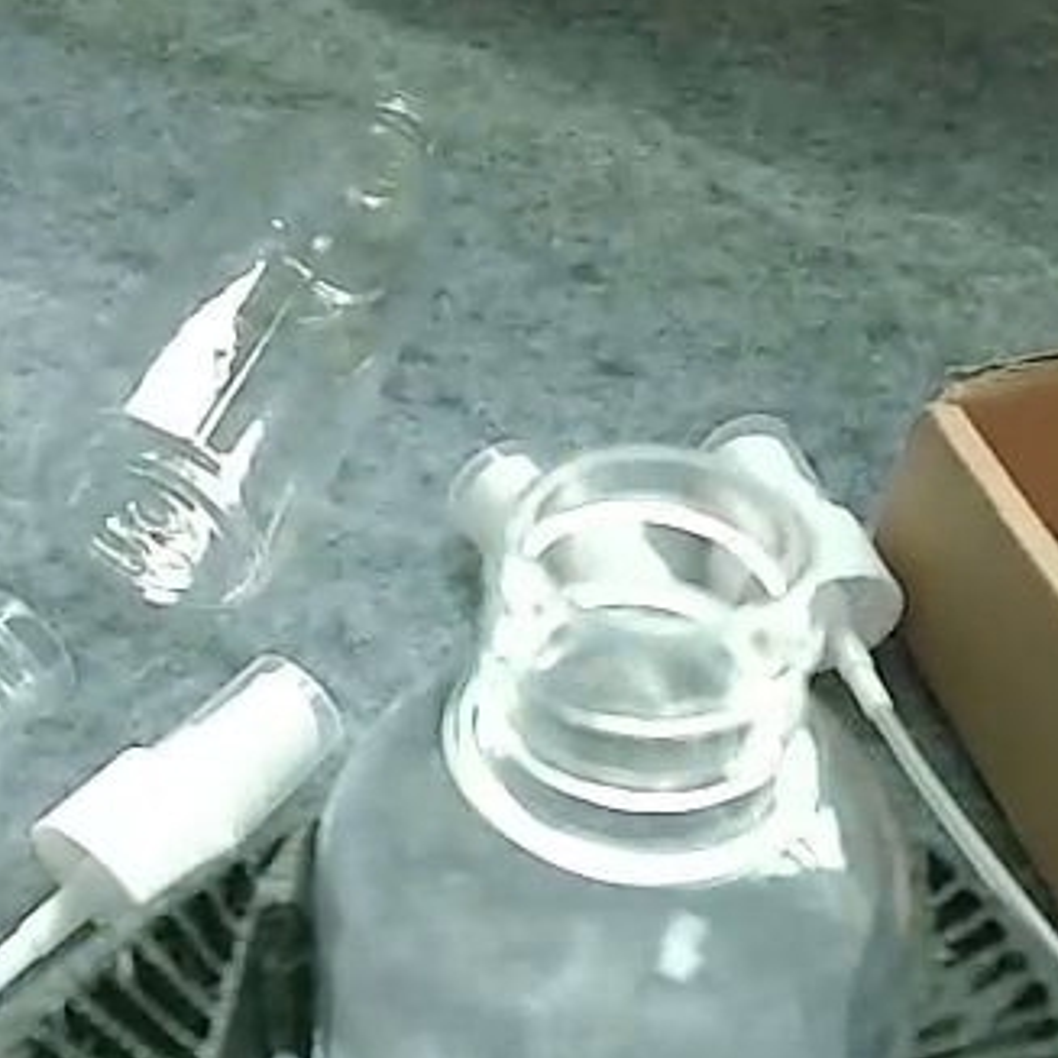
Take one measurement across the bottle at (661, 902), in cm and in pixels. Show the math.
Physical size ≈ 4.5 cm
Opposite edges: (318, 902), (910, 902)
Apparent size = 910 - 318 = 592 px
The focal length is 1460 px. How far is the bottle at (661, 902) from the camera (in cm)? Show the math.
Depth = focal length × physical size / apparent size = 1460 × 4.5 / 592 = 11.1 cm
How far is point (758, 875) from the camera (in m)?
0.104
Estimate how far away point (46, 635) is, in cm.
22.5
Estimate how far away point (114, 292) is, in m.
0.276
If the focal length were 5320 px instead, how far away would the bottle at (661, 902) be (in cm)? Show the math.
Depth = focal length × physical size / apparent size = 5320 × 4.5 / 592 = 40.4 cm
